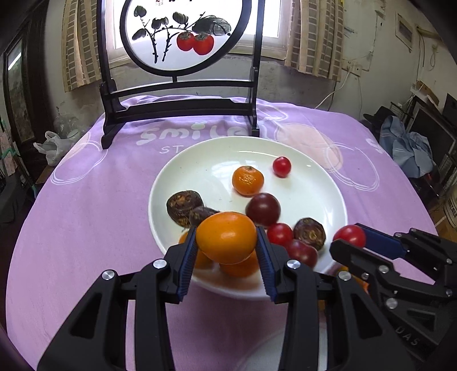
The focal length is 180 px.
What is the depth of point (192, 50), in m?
0.257
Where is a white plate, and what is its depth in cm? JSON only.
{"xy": [203, 168], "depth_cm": 27.3}
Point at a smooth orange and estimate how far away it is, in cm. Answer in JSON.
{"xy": [226, 236], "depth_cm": 9.8}
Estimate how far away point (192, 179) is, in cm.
25.6
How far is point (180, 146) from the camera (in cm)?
31.2
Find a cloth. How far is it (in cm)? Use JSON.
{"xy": [86, 224], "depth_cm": 19.0}
